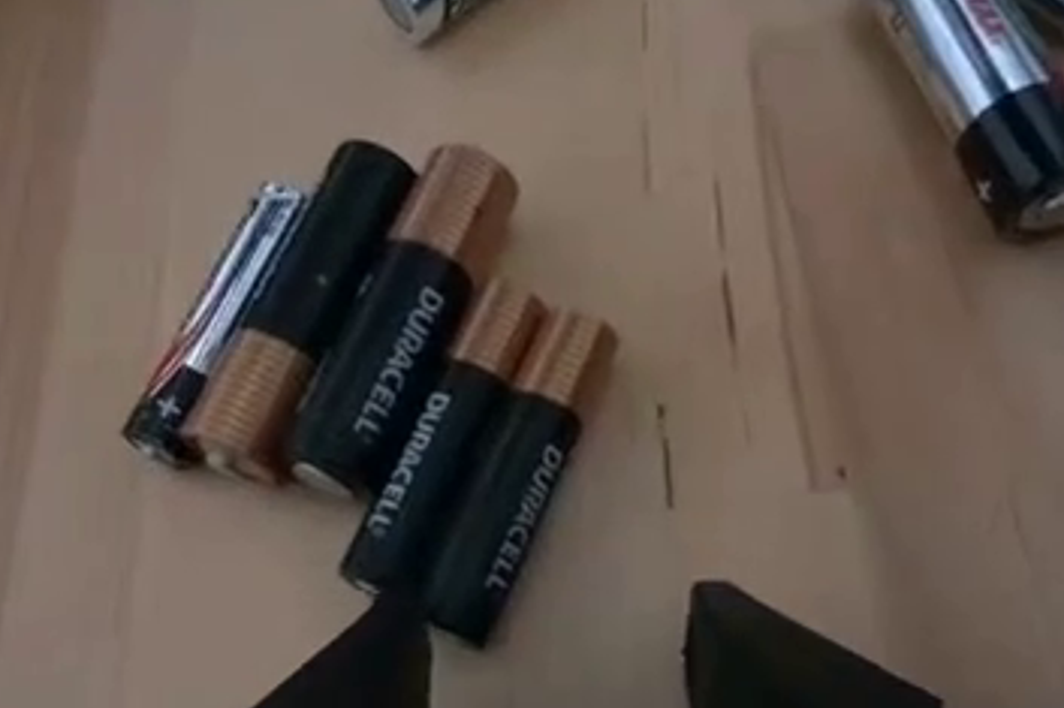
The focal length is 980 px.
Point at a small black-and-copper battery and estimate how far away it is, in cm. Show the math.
Pixel: (571, 357)
Opposite edges: (449, 630), (584, 317)
Size in the image = √((584 − 449)² + (630 − 317)²) = 341 px
Actual size ≈ 4.2 cm
Depth = focal length × actual size ÷ size in the image = 980 × 4.2 ÷ 341 = 12.1 cm
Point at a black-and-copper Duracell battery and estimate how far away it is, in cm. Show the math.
Pixel: (375, 381)
Opposite edges: (320, 488), (488, 158)
Size in the image = √((488 − 320)² + (488 − 158)²) = 370 px
Actual size ≈ 4.9 cm
Depth = focal length × actual size ÷ size in the image = 980 × 4.9 ÷ 370 = 13.0 cm
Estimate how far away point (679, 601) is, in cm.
11.4
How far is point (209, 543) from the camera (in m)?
0.131
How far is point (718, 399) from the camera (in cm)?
12.2
